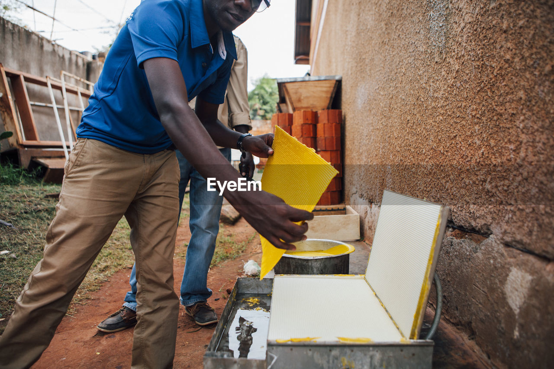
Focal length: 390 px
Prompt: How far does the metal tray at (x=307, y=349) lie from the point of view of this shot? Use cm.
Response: 80.1 cm.

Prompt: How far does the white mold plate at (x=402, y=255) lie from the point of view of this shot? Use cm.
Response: 97.0 cm.

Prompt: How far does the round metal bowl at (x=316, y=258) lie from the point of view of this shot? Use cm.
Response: 133.0 cm.

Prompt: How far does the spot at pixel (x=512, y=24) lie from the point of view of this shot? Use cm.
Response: 90.8 cm.

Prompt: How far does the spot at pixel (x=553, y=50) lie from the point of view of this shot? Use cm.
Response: 79.5 cm.

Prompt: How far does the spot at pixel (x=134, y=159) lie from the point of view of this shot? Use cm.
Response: 116.7 cm.

